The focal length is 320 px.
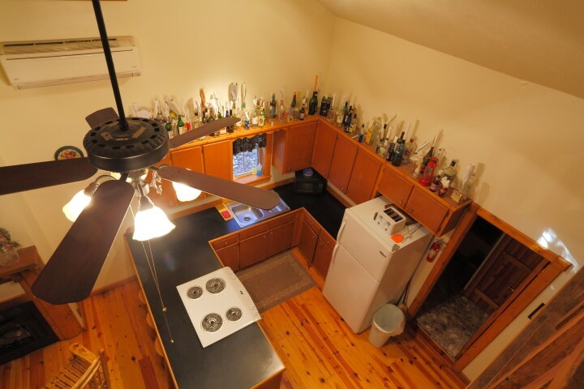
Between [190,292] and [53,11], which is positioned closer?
[53,11]

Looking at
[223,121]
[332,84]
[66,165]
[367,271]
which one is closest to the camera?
[66,165]

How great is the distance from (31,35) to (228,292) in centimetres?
240

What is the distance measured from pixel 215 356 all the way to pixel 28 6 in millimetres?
2734

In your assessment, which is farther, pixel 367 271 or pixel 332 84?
pixel 332 84

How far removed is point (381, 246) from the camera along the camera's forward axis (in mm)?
2834

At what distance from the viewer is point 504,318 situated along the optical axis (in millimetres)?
2660

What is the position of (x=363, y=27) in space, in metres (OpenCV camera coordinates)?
(0.69, -1.61, 3.08)

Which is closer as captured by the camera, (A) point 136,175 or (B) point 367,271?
(A) point 136,175

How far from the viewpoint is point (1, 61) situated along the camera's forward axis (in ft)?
6.64

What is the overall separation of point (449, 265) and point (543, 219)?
2354 millimetres

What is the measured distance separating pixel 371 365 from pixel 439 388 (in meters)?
0.66

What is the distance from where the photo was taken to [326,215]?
3.91m

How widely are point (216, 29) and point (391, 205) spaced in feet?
7.48

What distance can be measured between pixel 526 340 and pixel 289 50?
304 cm

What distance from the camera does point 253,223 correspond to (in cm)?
372

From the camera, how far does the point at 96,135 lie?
98cm

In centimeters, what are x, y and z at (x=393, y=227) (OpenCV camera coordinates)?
(90, 29, 282)

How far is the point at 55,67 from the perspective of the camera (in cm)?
219

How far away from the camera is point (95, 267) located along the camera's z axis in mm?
794

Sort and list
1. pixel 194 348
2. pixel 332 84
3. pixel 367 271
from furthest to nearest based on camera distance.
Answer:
pixel 332 84 > pixel 367 271 > pixel 194 348

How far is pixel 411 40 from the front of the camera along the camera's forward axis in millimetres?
2660

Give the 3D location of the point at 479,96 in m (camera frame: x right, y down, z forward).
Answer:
(1.39, -0.73, 2.36)
